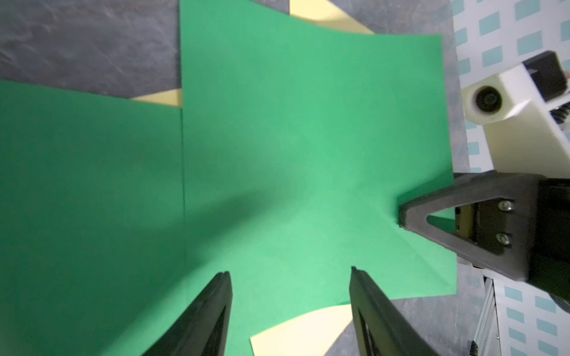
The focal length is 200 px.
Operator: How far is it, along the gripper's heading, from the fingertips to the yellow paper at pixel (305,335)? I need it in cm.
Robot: 1.8 centimetres
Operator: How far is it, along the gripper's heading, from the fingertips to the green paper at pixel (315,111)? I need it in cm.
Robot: 8.8 centimetres
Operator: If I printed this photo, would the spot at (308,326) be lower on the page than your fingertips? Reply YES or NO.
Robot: YES
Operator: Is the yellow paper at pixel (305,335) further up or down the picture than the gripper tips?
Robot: down
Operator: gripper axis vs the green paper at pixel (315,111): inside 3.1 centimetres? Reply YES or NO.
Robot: NO
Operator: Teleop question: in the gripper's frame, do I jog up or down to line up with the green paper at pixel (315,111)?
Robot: up
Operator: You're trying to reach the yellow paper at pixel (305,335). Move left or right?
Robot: right
